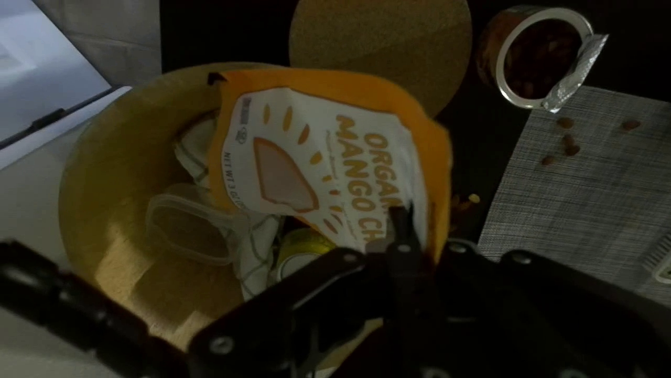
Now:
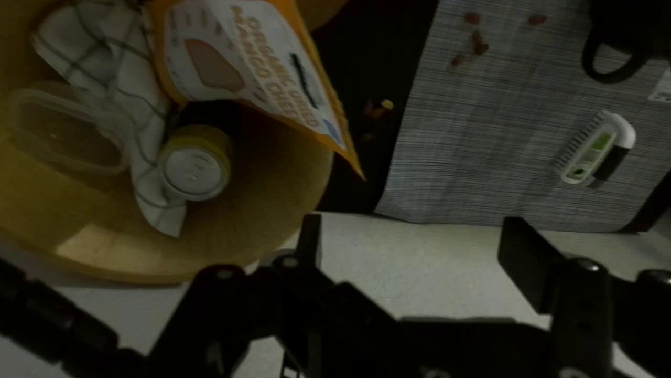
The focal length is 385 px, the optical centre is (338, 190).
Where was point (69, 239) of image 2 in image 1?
[174, 327]
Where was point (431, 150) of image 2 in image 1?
[514, 243]
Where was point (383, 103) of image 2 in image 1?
[471, 197]
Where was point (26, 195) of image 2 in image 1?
[143, 284]
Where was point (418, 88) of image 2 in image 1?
[506, 185]
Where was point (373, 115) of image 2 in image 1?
[460, 208]
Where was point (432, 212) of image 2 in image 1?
hidden
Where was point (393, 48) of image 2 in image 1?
[484, 148]
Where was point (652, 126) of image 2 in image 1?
out of view
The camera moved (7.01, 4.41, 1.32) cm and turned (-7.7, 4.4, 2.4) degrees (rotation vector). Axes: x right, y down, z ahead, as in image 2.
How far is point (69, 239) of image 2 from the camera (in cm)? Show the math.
In image 1: (174, 327)
Lens distortion: small
With the camera's turn undone = (174, 327) rotated by (7.7, -4.4, -2.4) degrees = (150, 282)
Shift in x = 150 − 69 = 81 px
Pixels from centre = 150 − 338 = -188 px
Depth = (focal length × move right − pixels from centre × move ahead) ÷ shift = (385 × 7.01 − (-188) × 1.32) ÷ 81 = (2698.85 − (-248.16)) ÷ 81 = 2947.01 ÷ 81 = 36.4 cm
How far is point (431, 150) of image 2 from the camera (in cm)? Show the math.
In image 1: (514, 243)
Lens distortion: small
With the camera's turn undone = (514, 243) rotated by (7.7, -4.4, -2.4) degrees = (479, 184)
Shift in x = 479 − 431 = 48 px
Pixels from centre = 479 − 338 = 141 px
Depth = (focal length × move right − pixels from centre × move ahead) ÷ shift = (385 × 7.01 − 141 × 1.32) ÷ 48 = (2698.85 − 186.12) ÷ 48 = 2512.73 ÷ 48 = 52.3 cm
